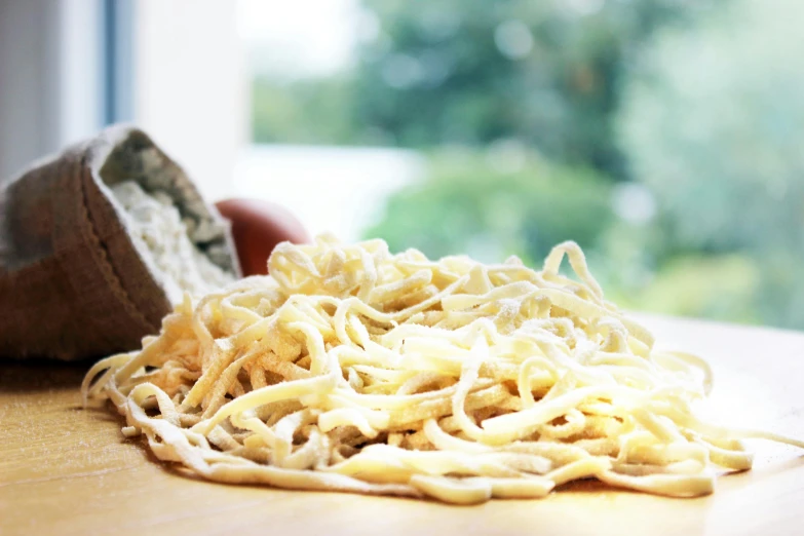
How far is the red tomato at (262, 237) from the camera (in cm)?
73.6
